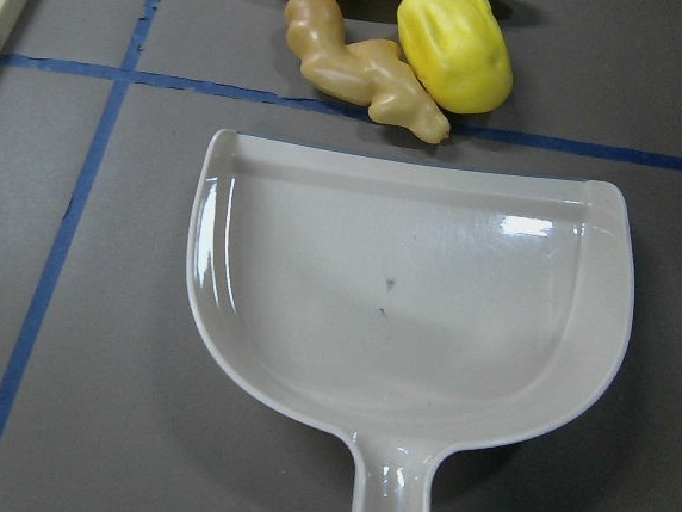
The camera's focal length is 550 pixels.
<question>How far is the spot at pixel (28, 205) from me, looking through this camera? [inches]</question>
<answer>The camera is 12.8 inches from the spot at pixel (28, 205).</answer>
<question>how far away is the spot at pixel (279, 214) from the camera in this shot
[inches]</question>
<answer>Approximately 12.8 inches.</answer>
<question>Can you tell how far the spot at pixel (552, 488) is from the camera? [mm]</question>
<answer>282 millimeters.</answer>
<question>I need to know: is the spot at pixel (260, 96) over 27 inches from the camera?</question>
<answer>Nope</answer>
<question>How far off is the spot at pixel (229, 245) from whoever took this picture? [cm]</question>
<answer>Around 31.8 centimeters.</answer>
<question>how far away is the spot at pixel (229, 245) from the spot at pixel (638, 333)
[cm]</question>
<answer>Straight line: 23.5 centimeters.</answer>
